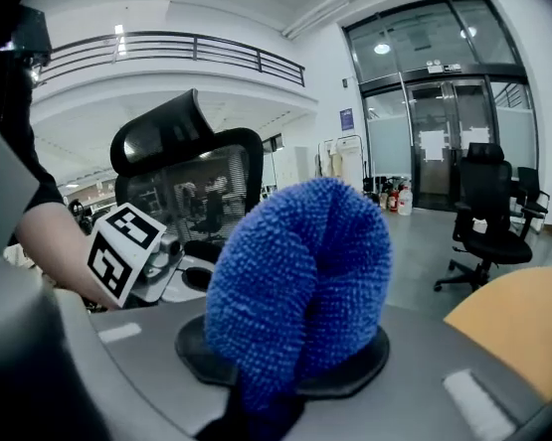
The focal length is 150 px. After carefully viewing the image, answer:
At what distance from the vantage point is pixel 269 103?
8.101 ft

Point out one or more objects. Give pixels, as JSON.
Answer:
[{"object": "cloth", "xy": [295, 261]}]

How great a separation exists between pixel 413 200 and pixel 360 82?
272.6 cm

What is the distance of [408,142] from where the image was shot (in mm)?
2045

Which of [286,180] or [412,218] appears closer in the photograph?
[412,218]

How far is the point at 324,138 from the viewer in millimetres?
3139

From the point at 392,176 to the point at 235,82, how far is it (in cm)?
340.4

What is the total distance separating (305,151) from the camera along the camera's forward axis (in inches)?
145.52

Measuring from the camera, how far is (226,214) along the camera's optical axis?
1.168ft

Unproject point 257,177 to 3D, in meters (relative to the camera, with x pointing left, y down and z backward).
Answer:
(0.045, -0.102, -0.348)

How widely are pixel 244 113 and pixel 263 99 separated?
1143mm

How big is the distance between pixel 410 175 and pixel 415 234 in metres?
1.488

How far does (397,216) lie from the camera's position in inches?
86.30

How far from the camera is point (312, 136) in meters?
3.373

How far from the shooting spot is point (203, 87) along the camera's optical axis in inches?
63.40

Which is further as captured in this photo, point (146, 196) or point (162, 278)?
point (146, 196)

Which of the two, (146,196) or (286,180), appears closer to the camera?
(146,196)

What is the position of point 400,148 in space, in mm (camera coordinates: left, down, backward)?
(-2406, -1387, -2206)
